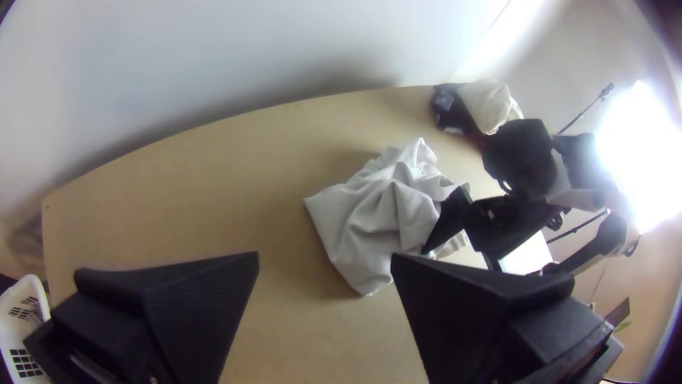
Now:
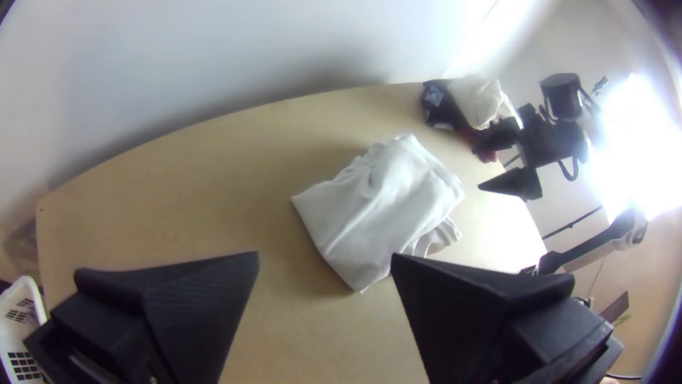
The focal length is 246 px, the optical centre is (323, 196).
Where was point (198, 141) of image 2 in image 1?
[209, 142]
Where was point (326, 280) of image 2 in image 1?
[333, 283]
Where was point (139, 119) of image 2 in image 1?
[149, 118]
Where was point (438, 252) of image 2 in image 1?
[446, 256]
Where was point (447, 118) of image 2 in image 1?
[458, 122]
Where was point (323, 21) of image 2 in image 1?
[335, 23]
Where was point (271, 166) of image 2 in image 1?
[282, 168]
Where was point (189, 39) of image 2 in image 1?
[200, 39]
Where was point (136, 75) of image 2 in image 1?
[147, 74]
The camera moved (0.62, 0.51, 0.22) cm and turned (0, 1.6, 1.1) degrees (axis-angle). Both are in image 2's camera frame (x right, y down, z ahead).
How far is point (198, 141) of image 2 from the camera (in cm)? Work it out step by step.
In image 1: (209, 142)
Lens distortion: too large to triangulate
Depth ≈ 39.5 cm
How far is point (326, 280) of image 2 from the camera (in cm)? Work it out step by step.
In image 1: (333, 283)
Lens distortion: small
With the camera's turn undone = (333, 283) rotated by (0, -1.6, -1.1) degrees = (328, 283)
Parallax in y = 283 − 280 = 3 px, too small to triangulate
Depth ≈ 35.7 cm
